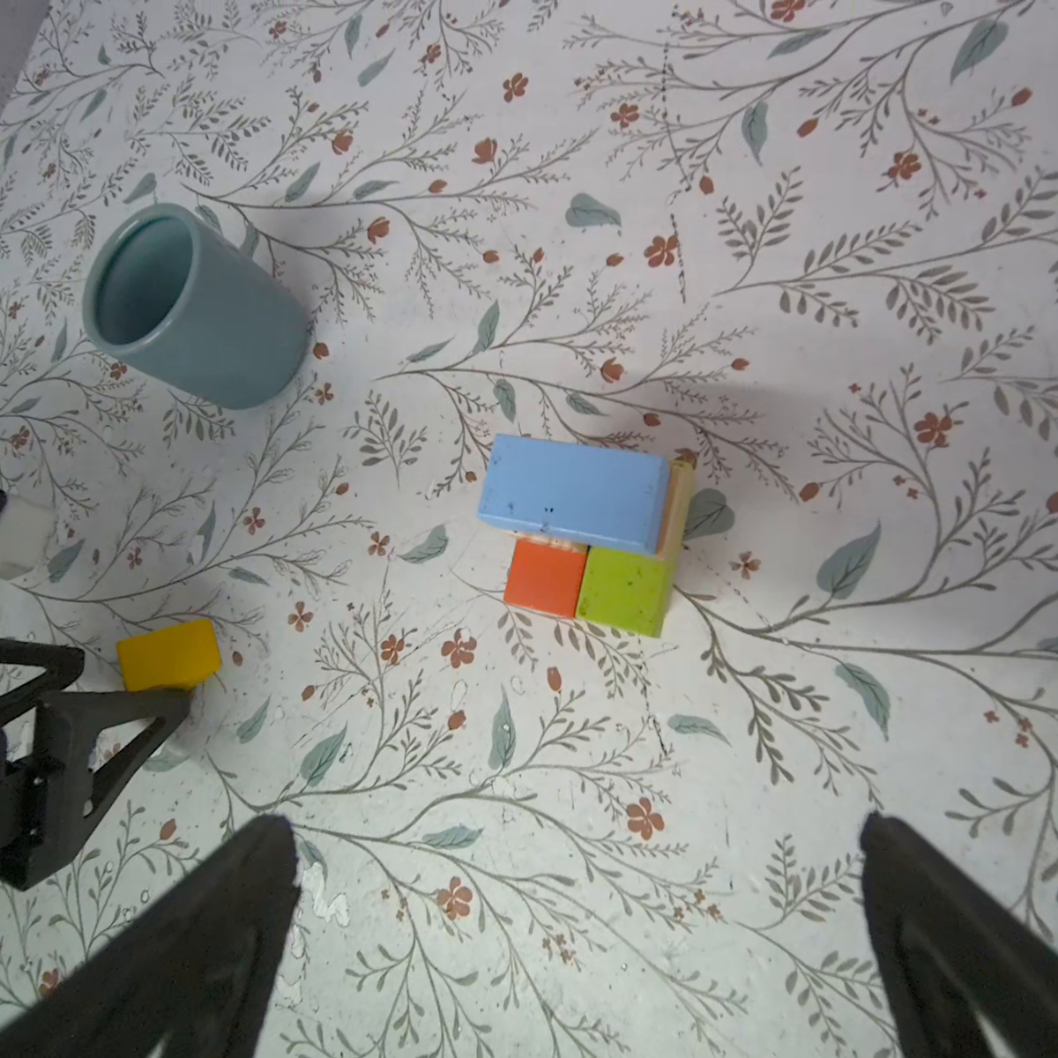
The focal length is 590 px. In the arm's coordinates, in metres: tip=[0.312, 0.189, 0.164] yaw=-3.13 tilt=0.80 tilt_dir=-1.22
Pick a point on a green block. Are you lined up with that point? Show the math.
Green block: at (626, 592)
Spot straight below the gripper: (699, 761)
Offset right in the image ~ -0.015 m
Offset up in the image ~ 0.056 m
Image right, in the arm's axes = (cos(yaw), sin(yaw)) = (cos(-3.13), sin(-3.13)) = (-1.000, -0.012)
Image up, in the arm's axes = (-sin(yaw), cos(yaw)) = (0.012, -1.000)
Move = offset right * image right + offset up * image up = -0.015 * (-1.000, -0.012) + 0.056 * (0.012, -1.000) = (0.016, -0.056) m
Target = tip + move = (0.312, 0.189) + (0.016, -0.056) = (0.328, 0.133) m
Length of the move = sqrt(0.016**2 + (-0.056)**2) = 0.058 m
Lined up (within 0.02 m)? 0.058 >= 0.02, so no
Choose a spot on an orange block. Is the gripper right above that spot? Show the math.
Orange block: at (544, 576)
Spot straight below the gripper: (699, 761)
Offset right in the image ~ -0.046 m
Offset up in the image ~ 0.064 m
Image right, in the arm's axes = (cos(yaw), sin(yaw)) = (cos(-3.13), sin(-3.13)) = (-1.000, -0.012)
Image up, in the arm's axes = (-sin(yaw), cos(yaw)) = (0.012, -1.000)
Move = offset right * image right + offset up * image up = -0.046 * (-1.000, -0.012) + 0.064 * (0.012, -1.000) = (0.047, -0.063) m
Target = tip + move = (0.312, 0.189) + (0.047, -0.063) = (0.359, 0.126) m
Length of the move = sqrt(0.047**2 + (-0.063)**2) = 0.079 m
Lined up (within 0.02 m)? 0.079 >= 0.02, so no
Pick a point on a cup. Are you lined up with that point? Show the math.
Cup: at (191, 307)
Spot straight below the gripper: (699, 761)
Offset right in the image ~ -0.210 m
Offset up in the image ~ 0.186 m
Image right, in the arm's axes = (cos(yaw), sin(yaw)) = (cos(-3.13), sin(-3.13)) = (-1.000, -0.012)
Image up, in the arm's axes = (-sin(yaw), cos(yaw)) = (0.012, -1.000)
Move = offset right * image right + offset up * image up = -0.210 * (-1.000, -0.012) + 0.186 * (0.012, -1.000) = (0.212, -0.183) m
Target = tip + move = (0.312, 0.189) + (0.212, -0.183) = (0.524, 0.006) m
Length of the move = sqrt(0.212**2 + (-0.183)**2) = 0.280 m
Lined up (within 0.02 m)? 0.280 >= 0.02, so no
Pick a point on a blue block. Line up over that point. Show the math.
Blue block: at (573, 495)
Spot straight below the gripper: (699, 761)
Offset right in the image ~ -0.025 m
Offset up in the image ~ 0.081 m
Image right, in the arm's axes = (cos(yaw), sin(yaw)) = (cos(-3.13), sin(-3.13)) = (-1.000, -0.012)
Image up, in the arm's axes = (-sin(yaw), cos(yaw)) = (0.012, -1.000)
Move = offset right * image right + offset up * image up = -0.025 * (-1.000, -0.012) + 0.081 * (0.012, -1.000) = (0.026, -0.081) m
Target = tip + move = (0.312, 0.189) + (0.026, -0.081) = (0.338, 0.108) m
Length of the move = sqrt(0.026**2 + (-0.081)**2) = 0.085 m
Lined up to begin with (within 0.02 m)? 0.085 >= 0.02, so no
